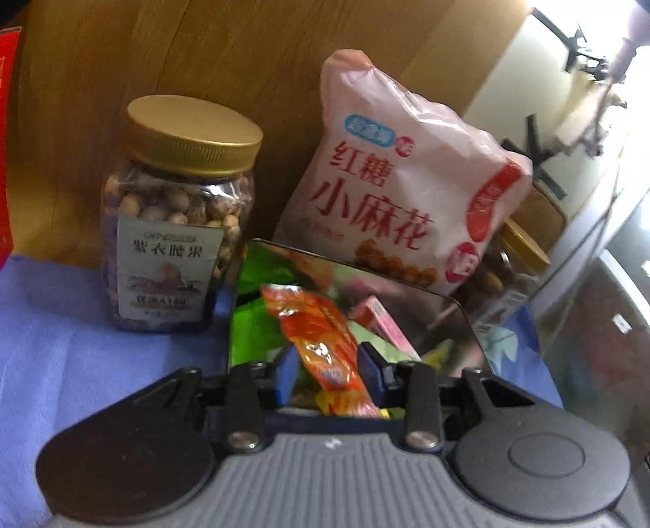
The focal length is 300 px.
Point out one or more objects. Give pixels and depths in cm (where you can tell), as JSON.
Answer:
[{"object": "nut jar", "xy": [178, 219], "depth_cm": 14.8}, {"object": "large pink bag", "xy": [401, 178], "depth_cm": 20.3}, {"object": "open tin", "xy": [462, 322], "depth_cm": 26.3}, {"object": "blue cloth", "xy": [61, 332]}, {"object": "wooden board", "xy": [243, 61], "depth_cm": 16.6}, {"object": "orange packet", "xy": [320, 337]}]

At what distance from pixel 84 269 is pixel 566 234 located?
0.728 m

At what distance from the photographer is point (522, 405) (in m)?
0.072

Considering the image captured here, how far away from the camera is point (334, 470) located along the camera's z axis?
0.052 metres

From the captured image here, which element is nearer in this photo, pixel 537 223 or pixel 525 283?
pixel 525 283

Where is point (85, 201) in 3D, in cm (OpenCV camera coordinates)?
(-21.5, -6.8, 19.1)

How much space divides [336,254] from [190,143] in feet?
0.461

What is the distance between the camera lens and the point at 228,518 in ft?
0.123

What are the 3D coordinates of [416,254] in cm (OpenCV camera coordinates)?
(6.9, -2.0, 24.2)

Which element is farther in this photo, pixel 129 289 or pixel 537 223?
pixel 537 223

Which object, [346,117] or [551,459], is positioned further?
[346,117]

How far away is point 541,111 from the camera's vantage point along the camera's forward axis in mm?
258

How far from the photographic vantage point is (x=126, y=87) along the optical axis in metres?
0.147

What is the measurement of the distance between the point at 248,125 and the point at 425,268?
0.590 ft

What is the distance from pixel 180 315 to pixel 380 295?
0.528 ft

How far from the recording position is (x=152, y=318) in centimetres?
18.5

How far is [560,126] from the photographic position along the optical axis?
0.879 ft

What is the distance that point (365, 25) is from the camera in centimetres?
16.4
